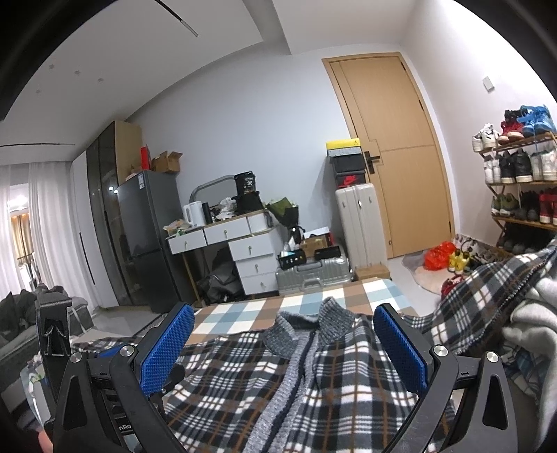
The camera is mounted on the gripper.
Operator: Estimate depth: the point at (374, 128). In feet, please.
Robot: 5.4 feet
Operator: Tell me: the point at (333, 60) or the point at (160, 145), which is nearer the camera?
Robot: the point at (333, 60)
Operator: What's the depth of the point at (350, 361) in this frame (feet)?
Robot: 0.9 feet
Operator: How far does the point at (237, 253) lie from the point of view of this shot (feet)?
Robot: 5.3 feet
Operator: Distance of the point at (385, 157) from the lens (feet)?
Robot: 5.6 feet
